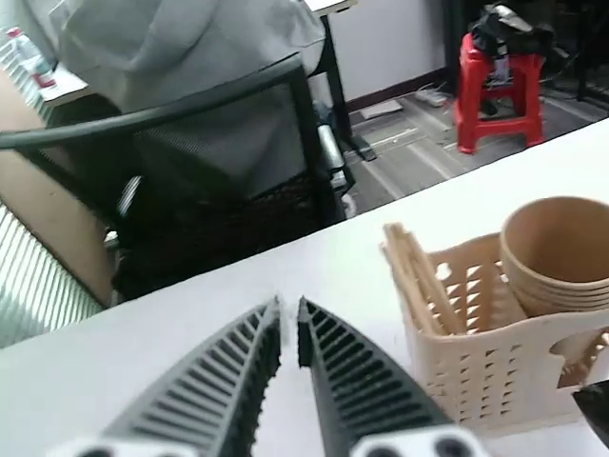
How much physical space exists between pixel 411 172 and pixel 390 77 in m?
0.75

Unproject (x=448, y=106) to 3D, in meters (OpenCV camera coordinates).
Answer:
(0.789, -0.601, 2.233)

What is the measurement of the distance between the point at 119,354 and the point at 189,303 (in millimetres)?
93

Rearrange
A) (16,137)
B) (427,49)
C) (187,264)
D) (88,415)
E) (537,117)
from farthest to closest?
(427,49) → (537,117) → (187,264) → (16,137) → (88,415)

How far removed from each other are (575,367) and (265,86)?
0.51m

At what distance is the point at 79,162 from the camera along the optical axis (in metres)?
0.71

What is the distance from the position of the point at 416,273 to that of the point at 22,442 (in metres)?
0.43

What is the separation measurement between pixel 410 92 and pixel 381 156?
2.065 ft

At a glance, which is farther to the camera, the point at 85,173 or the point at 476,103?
the point at 476,103

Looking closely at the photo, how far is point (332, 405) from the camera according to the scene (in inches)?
3.48

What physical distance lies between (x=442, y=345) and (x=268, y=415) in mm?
201

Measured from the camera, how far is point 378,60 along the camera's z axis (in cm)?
231.5

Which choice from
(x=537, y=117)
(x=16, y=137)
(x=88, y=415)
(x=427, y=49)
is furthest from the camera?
(x=427, y=49)

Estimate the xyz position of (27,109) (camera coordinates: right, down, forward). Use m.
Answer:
(-0.716, -0.305, 1.159)

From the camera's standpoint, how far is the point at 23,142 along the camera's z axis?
0.66 metres

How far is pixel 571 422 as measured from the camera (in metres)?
0.33

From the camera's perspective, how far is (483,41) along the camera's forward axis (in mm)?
1695

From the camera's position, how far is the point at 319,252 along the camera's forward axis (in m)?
0.52

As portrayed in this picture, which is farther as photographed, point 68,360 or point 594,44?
point 594,44

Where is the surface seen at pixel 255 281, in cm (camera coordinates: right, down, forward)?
(-4.7, 6.9, 51.3)

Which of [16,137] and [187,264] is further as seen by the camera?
[187,264]

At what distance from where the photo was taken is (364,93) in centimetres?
241.9

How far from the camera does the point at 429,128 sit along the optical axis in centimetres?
212.7
